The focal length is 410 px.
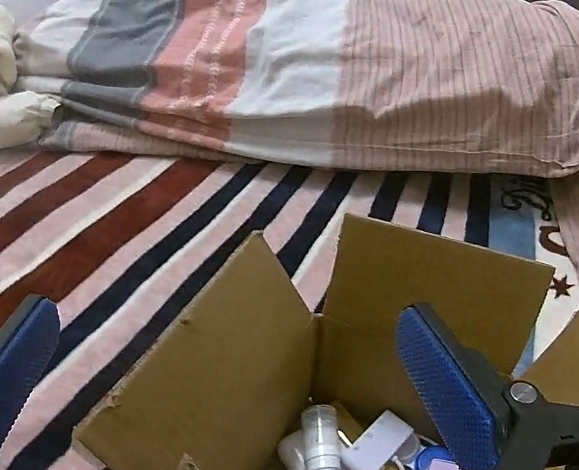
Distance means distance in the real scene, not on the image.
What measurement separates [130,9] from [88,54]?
126mm

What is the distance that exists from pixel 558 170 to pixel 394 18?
0.330 metres

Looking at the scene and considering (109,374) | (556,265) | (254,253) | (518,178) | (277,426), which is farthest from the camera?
(518,178)

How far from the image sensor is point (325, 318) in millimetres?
253

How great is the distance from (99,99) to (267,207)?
1.218 ft

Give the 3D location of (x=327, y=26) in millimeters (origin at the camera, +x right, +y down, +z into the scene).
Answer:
(68, -314, 560)

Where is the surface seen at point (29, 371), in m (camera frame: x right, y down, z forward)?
(-0.060, 0.035, 0.079)

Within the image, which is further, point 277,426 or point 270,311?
point 277,426

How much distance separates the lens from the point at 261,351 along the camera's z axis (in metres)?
0.215

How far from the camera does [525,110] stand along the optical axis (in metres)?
0.420

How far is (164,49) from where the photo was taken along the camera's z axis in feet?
2.010

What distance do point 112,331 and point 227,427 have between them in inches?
8.71

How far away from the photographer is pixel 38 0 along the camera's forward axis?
1833mm

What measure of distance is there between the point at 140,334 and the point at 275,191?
0.929 feet

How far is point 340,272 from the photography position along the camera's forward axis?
0.788 ft

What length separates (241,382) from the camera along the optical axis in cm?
20.2

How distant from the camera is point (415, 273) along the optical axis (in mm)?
222

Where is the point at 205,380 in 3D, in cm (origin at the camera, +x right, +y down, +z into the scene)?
(-3.7, 6.9, 17.9)

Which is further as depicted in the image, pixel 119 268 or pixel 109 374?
pixel 119 268

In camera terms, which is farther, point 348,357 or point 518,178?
point 518,178

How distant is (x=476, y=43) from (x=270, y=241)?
38.0cm

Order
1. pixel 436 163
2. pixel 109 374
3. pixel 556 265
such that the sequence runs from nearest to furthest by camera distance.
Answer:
pixel 109 374
pixel 556 265
pixel 436 163

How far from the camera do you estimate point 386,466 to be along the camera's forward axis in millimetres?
247
